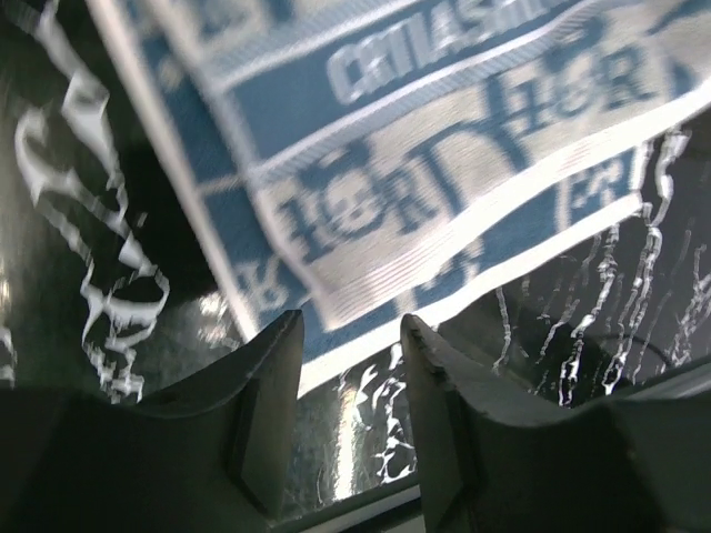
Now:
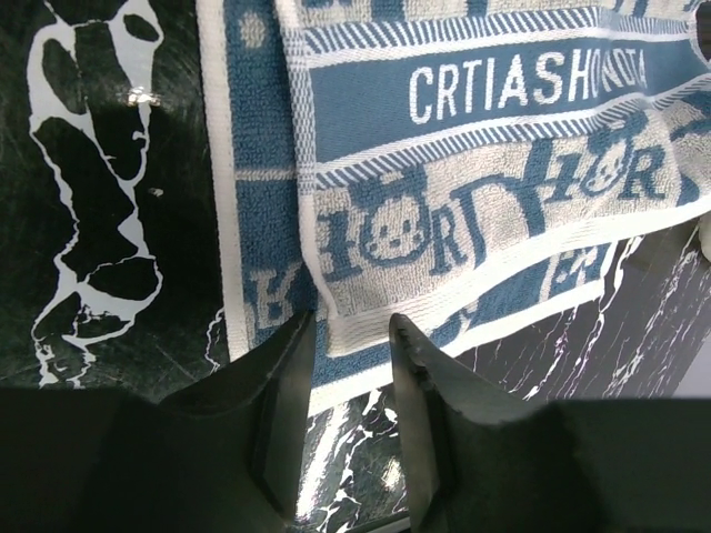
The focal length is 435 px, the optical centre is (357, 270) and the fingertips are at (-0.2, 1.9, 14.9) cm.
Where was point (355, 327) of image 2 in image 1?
[344, 300]
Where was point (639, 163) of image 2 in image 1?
[614, 69]
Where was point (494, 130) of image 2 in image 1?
[438, 83]
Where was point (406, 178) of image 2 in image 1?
[349, 152]
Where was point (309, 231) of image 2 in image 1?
[271, 224]
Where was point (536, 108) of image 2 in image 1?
[476, 47]
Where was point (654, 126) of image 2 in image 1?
[617, 25]
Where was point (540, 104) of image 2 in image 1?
[481, 42]
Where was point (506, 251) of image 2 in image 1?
[492, 192]
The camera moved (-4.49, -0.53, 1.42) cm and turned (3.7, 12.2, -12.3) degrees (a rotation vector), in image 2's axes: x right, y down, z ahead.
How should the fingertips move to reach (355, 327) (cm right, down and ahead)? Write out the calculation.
In image 1: (344, 300)
Lens distortion: small
With the camera's turn undone = (344, 300) rotated by (-3.7, -12.2, 12.3) degrees = (240, 316)
Parallax in x = 240 - 355 = -115 px
Pixels from centre = 240 - 357 = -117 px
Depth = (focal length × move right - pixels from centre × move ahead) / parallax = (435 × (-4.49) - (-117) × 1.42) / (-115) = (-1953.15 - (-166.14)) / (-115) = -1787.01 / (-115) = 15.5 cm
Right of the camera = (x - centre x) × depth / focal length = (355 - 357) × 15.5 / 435 = -0.1 cm
Down from the camera = (y - centre y) × depth / focal length = (327 - 270) × 15.5 / 435 = 2.0 cm
From the fingertips = (right, down, depth) - fingertips = (-0.1, 2.0, 15.5) - (-0.2, 1.9, 14.9) = (0.1, 0.1, 0.6) cm
Between the fingers? yes
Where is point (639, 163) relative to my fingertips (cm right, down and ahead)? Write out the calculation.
In image 1: (614, 69)
Lens distortion: small
With the camera's turn undone = (614, 69) rotated by (-3.7, -12.2, 12.3) degrees = (526, 162)
Parallax in x = 526 - 639 = -113 px
Pixels from centre = 526 - 357 = 169 px
Depth = (focal length × move right - pixels from centre × move ahead) / parallax = (435 × (-4.49) - 169 × 1.42) / (-113) = (-1953.15 - 239.98) / (-113) = -2193.13 / (-113) = 19.4 cm
Right of the camera ≈ 12.8 cm
Down from the camera ≈ -4.8 cm
From the fingertips = (right, down, depth) - fingertips = (12.8, -4.8, 19.4) - (-0.2, 1.9, 14.9) = (13.0, -6.7, 4.5) cm
Between the fingers? no
